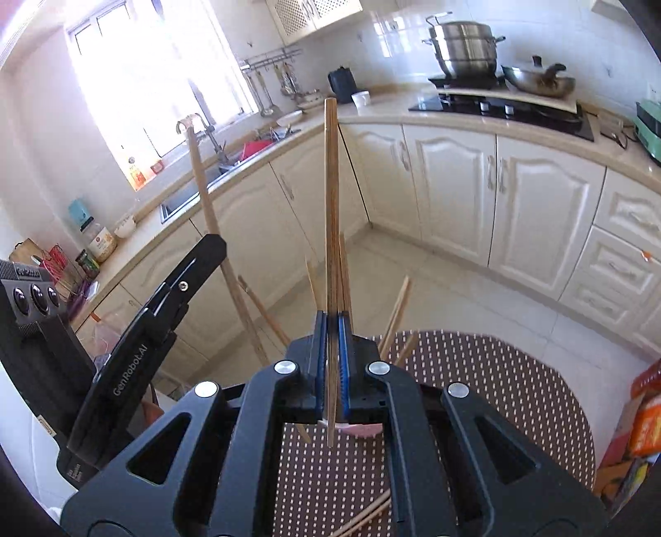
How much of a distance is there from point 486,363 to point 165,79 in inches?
74.63

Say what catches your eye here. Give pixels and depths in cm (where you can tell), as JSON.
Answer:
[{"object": "orange package", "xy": [644, 421]}, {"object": "dotted table", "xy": [495, 393], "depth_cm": 24.5}, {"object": "pink cup", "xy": [363, 430]}]

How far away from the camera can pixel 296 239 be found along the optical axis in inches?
51.38

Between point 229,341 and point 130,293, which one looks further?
point 229,341

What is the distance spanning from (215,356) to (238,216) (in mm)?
788

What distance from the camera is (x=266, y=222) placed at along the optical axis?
1158 millimetres

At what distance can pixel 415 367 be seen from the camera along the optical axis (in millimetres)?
316

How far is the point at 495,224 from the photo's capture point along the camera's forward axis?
2.800ft

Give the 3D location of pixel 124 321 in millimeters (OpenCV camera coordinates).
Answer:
(-922, 296, 827)

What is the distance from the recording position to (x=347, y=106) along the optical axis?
1.277 meters

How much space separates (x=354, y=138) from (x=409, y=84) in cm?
59.6

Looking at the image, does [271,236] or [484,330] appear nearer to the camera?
[484,330]

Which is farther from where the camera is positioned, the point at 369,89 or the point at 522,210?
the point at 369,89

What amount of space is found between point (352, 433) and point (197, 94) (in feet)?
5.811

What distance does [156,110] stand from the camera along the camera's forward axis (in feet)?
3.554

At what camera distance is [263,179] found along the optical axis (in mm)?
1067

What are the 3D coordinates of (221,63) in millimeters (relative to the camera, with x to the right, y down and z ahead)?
(-727, -1270, 1205)

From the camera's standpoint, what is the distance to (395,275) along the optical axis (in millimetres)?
1323
